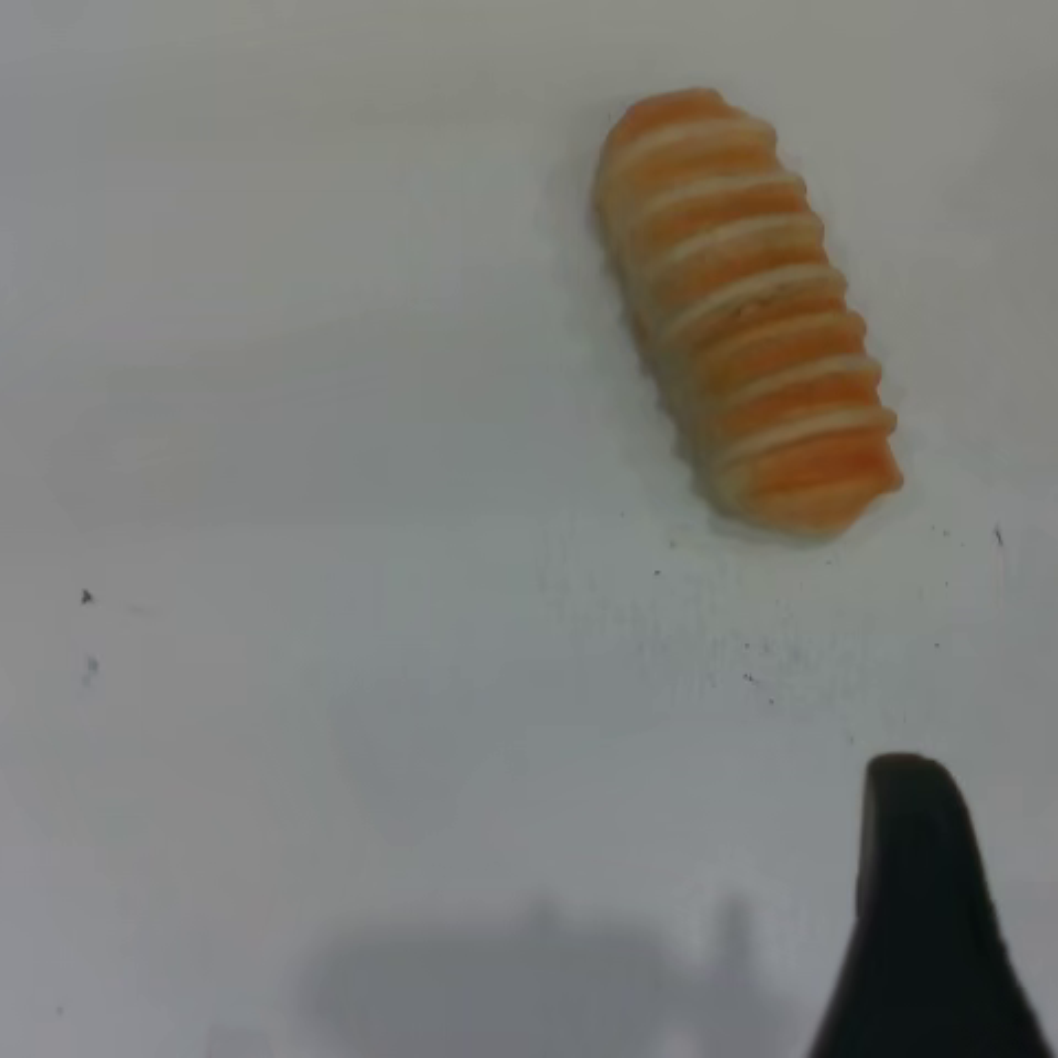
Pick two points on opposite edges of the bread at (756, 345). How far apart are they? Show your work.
Physical size ≈ 14.7 cm
Edges: (651, 97), (837, 533)
Size in the image = √((837 − 651)² + (533 − 97)²) = 474 px
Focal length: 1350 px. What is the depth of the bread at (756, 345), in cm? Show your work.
Distance from the camera = focal length × physical size ÷ size in the image = 1350 × 14.7 ÷ 474 = 41.9 cm
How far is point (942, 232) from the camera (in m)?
0.45
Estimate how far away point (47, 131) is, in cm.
42.8
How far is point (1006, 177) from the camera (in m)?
0.46
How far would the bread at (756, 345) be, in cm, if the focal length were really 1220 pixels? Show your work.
Distance from the camera = focal length × physical size ÷ size in the image = 1220 × 14.7 ÷ 474 = 37.8 cm
